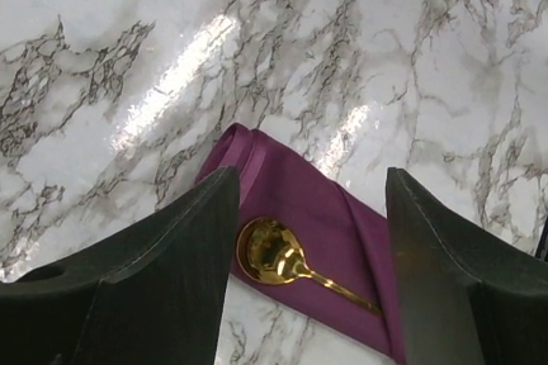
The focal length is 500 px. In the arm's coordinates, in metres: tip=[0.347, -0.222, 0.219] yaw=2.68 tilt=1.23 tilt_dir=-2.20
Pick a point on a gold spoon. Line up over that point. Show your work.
Gold spoon: at (270, 256)
Going straight down, the gripper lands at: (185, 232)
Gap right in the picture ~ 0.049 m
Gap up in the picture ~ -0.015 m
Picture right, in the arm's axes = (cos(yaw), sin(yaw)) = (cos(2.68), sin(2.68)) = (-0.895, 0.445)
Picture up, in the arm's axes = (-sin(yaw), cos(yaw)) = (-0.445, -0.895)
Move = gap right * picture right + gap up * picture up = 0.049 * (-0.895, 0.445) + (-0.015) * (-0.445, -0.895) = (-0.037, 0.035) m
Target = tip + move = (0.347, -0.222) + (-0.037, 0.035) = (0.310, -0.187) m
Length of the move = sqrt((-0.037)**2 + 0.035**2) = 0.051 m
Lined up before moving (within 0.02 m)? 0.051 >= 0.02, so no
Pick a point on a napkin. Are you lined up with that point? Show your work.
Napkin: at (341, 233)
Going straight down, the gripper lands at: (185, 232)
Gap right in the picture ~ 0.106 m
Gap up in the picture ~ 0.002 m
Picture right, in the arm's axes = (cos(yaw), sin(yaw)) = (cos(2.68), sin(2.68)) = (-0.895, 0.445)
Picture up, in the arm's axes = (-sin(yaw), cos(yaw)) = (-0.445, -0.895)
Move = gap right * picture right + gap up * picture up = 0.106 * (-0.895, 0.445) + 0.002 * (-0.445, -0.895) = (-0.096, 0.045) m
Target = tip + move = (0.347, -0.222) + (-0.096, 0.045) = (0.251, -0.177) m
Length of the move = sqrt((-0.096)**2 + 0.045**2) = 0.106 m
Lined up (within 0.02 m)? 0.106 >= 0.02, so no
